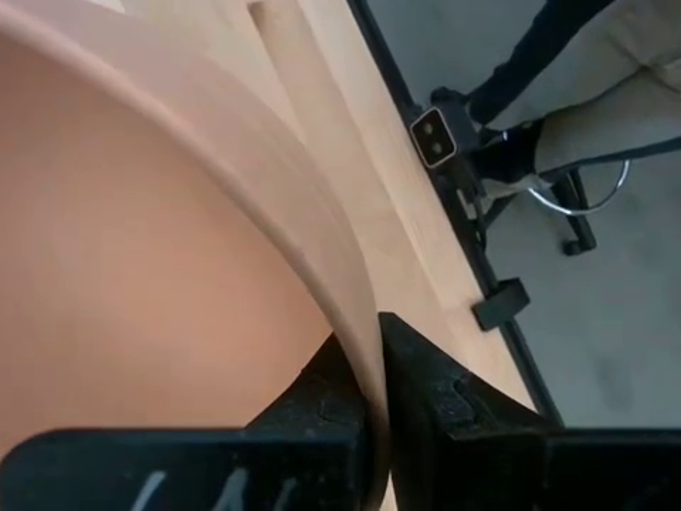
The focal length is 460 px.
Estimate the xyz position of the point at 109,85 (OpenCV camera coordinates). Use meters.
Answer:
(-0.030, -0.022, 0.059)

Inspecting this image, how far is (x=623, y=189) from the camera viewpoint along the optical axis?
134.7 cm

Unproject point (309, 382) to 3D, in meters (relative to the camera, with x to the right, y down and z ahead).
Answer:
(-0.005, 0.020, 0.071)

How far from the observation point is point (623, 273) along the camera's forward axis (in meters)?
1.298

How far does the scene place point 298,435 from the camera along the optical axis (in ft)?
0.116

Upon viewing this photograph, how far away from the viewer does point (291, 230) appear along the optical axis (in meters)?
0.068

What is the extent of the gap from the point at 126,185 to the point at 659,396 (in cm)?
153.0

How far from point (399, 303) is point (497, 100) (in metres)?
0.549

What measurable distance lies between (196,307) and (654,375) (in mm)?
1488

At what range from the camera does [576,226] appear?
1198 mm

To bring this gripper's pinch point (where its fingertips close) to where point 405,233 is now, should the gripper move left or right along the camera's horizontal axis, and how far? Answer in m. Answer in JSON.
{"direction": "right", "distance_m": 0.048}

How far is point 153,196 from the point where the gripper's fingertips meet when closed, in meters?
0.073

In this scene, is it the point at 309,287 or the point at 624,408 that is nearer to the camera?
the point at 309,287

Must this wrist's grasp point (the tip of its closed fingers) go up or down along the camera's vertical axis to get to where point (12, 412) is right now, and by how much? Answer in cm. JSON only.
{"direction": "down", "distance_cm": 3.0}

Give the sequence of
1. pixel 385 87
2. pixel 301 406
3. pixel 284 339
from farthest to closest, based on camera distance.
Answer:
1. pixel 385 87
2. pixel 284 339
3. pixel 301 406

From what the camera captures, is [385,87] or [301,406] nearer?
[301,406]

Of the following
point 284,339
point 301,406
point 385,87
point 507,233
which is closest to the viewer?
point 301,406

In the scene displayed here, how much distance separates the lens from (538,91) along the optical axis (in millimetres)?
705

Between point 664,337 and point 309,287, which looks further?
point 664,337

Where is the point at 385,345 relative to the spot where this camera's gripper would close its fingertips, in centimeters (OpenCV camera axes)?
(0.0, -0.3, -2.0)

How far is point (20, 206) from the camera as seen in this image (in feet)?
0.426

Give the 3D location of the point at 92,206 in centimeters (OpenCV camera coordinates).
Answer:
(-7.2, -1.4, 13.1)

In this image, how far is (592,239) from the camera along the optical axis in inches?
48.00

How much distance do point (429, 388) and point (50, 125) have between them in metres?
0.111

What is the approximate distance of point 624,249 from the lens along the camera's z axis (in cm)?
131.4

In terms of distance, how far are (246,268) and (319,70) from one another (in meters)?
0.324

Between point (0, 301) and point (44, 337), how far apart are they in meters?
0.017
